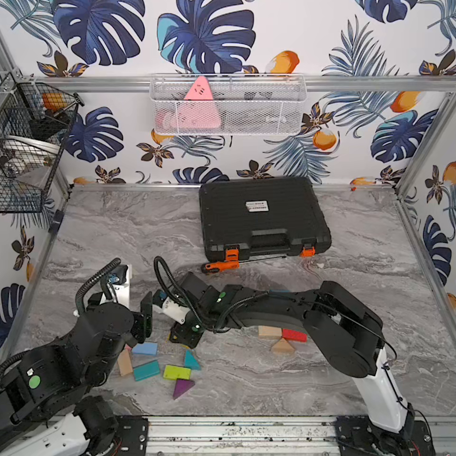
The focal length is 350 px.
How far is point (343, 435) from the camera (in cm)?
75.7
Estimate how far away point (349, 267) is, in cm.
104.2
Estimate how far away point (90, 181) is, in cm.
128.6
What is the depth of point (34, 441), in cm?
58.9
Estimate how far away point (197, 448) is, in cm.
75.1
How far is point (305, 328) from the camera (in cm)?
52.5
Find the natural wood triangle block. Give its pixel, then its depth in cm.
(280, 347), 88.1 cm
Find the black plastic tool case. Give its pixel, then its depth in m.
(245, 217), 1.085 m
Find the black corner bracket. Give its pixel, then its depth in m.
(59, 214), 1.163 m
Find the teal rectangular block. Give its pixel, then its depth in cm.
(147, 370), 84.7 cm
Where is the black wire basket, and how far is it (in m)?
(6, 162), 0.852 m
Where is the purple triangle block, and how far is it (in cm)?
(182, 386), 81.6 cm
